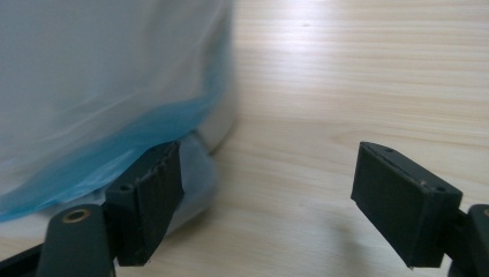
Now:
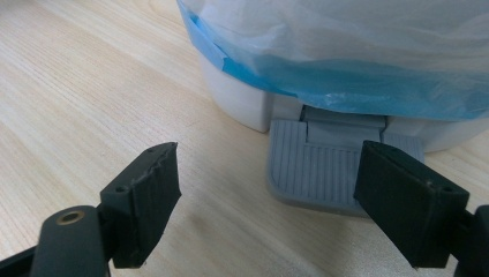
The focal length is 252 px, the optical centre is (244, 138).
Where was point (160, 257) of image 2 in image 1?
out of view
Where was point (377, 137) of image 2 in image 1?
hidden
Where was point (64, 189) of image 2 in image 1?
out of view
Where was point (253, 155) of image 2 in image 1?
hidden
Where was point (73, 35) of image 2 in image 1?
out of view
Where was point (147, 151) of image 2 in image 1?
on the gripper
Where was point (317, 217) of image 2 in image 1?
hidden
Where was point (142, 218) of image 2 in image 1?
on the gripper
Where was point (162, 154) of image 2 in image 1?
on the gripper
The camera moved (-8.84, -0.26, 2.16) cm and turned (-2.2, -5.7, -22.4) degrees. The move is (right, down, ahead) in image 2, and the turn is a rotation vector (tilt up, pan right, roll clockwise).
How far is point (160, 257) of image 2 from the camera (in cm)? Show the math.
Match in image 1: out of view, so can't triangulate
Depth by eye ≈ 10.0 cm
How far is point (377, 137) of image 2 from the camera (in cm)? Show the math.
Match in image 1: hidden, so can't triangulate
Depth by eye ≈ 9.9 cm
